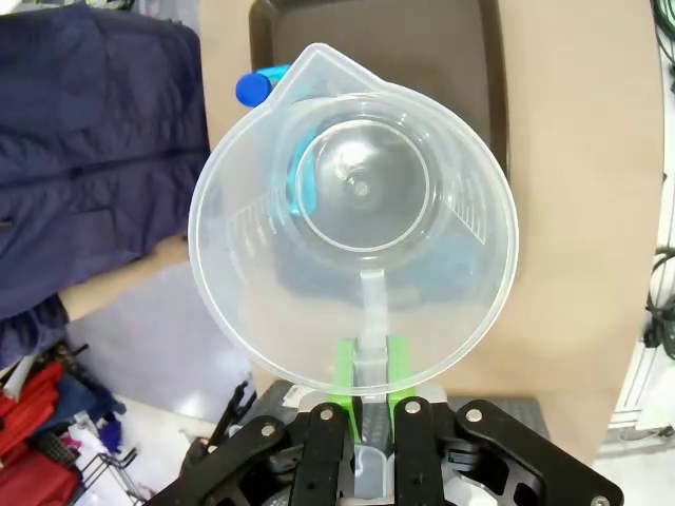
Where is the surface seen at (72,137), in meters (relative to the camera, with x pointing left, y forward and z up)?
(0.315, 0.357, 0.143)

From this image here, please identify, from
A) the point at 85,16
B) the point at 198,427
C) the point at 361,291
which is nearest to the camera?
the point at 361,291

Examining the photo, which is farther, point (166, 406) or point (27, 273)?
point (166, 406)

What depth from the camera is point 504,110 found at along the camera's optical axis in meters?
0.361

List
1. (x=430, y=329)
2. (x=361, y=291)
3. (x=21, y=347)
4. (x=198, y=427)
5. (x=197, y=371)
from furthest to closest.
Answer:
(x=198, y=427) > (x=197, y=371) > (x=21, y=347) > (x=361, y=291) > (x=430, y=329)

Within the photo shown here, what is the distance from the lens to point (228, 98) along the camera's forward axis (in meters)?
0.460

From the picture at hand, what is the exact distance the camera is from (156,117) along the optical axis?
1.498 ft

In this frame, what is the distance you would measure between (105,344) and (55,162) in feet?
7.344

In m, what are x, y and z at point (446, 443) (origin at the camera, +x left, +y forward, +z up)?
(-0.030, 0.096, -0.052)

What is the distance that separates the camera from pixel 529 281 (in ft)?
1.450

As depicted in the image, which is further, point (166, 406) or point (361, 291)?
point (166, 406)

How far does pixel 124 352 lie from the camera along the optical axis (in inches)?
82.11

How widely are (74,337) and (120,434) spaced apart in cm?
86.6

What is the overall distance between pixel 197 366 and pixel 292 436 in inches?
80.93

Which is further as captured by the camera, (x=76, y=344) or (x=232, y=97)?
(x=76, y=344)

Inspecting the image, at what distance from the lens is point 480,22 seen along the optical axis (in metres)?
0.351

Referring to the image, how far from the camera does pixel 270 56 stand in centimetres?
41.7

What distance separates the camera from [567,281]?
16.86 inches

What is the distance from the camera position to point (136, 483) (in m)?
2.770

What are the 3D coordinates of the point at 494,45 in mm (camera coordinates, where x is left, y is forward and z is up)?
(-167, 348, 231)

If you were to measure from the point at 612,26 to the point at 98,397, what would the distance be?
3.076 m

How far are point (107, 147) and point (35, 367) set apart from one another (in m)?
2.517

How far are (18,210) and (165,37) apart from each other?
30.0cm
